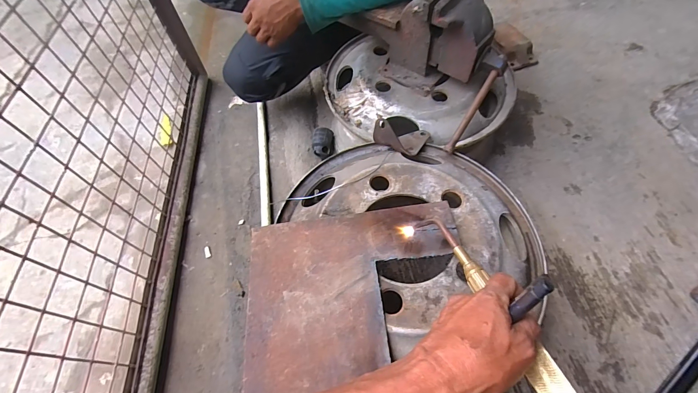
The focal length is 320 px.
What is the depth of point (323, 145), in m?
0.830
